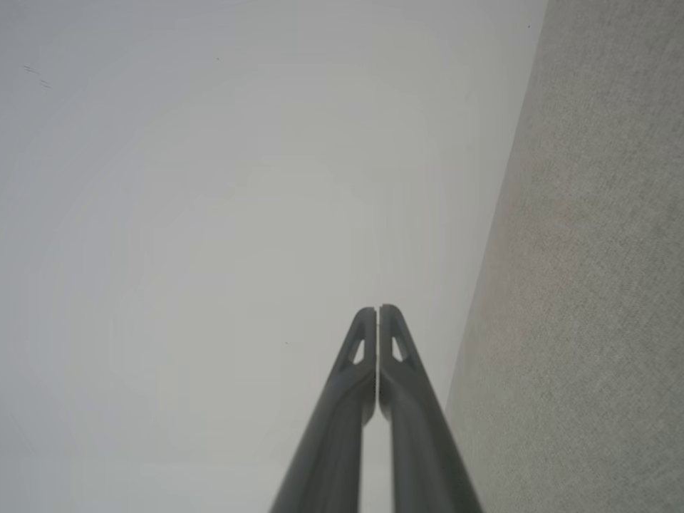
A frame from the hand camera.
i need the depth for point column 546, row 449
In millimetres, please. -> About 248 mm.
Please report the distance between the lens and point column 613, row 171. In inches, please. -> It's 7.1 in away.
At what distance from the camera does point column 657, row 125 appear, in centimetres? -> 14.9 cm or so.
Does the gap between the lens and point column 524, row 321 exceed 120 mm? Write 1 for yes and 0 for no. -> 1
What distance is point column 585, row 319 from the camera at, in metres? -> I'd say 0.203 m.
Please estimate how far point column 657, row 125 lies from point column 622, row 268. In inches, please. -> Roughly 2.8 in.
